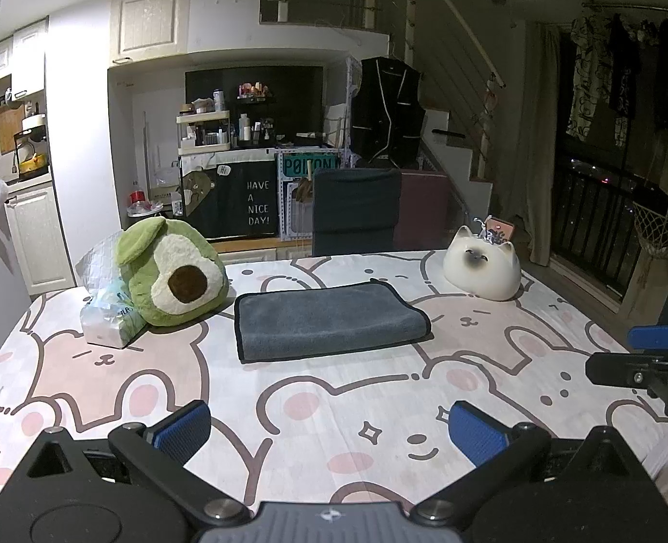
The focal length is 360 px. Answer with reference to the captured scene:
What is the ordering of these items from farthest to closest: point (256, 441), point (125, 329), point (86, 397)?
point (125, 329), point (86, 397), point (256, 441)

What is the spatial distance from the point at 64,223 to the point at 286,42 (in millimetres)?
1712

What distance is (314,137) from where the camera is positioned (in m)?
2.374

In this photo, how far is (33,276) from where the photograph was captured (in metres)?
1.858

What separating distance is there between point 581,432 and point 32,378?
811 mm

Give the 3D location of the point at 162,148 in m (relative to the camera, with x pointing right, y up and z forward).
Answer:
(-1.174, 0.889, 2.220)

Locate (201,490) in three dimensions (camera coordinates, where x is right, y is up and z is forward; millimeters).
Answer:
(-28, -44, 61)

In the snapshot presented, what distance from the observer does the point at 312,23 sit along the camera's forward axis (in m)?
1.725

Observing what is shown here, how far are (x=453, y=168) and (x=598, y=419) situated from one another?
7.303 feet

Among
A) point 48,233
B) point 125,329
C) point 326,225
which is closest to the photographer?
point 125,329

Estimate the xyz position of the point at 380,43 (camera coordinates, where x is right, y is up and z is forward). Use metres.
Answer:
(0.281, 1.395, 1.867)

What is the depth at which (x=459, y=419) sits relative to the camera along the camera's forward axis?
0.125 metres

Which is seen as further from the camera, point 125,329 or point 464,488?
point 125,329

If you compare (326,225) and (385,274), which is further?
(326,225)

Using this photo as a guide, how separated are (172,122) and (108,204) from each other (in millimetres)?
730

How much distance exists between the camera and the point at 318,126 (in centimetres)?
242.9

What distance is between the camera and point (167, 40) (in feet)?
5.089

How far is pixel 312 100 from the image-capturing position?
7.672 ft

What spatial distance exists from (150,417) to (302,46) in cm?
204.1

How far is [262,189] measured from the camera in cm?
218.8

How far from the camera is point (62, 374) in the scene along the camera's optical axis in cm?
42.1

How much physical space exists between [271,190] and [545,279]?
7.152 feet

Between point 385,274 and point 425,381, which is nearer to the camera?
point 425,381
